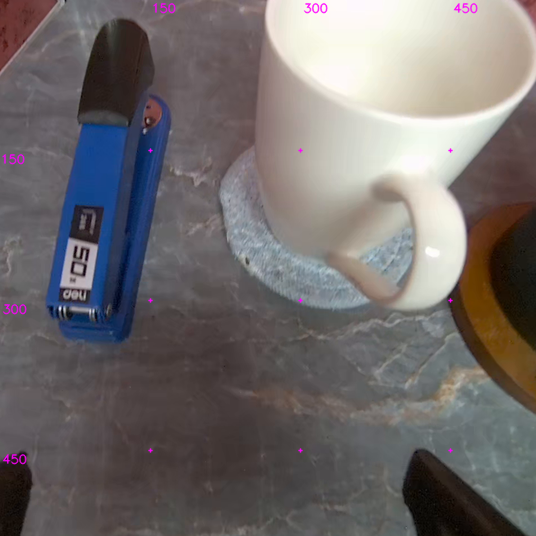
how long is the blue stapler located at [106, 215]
15.1 centimetres
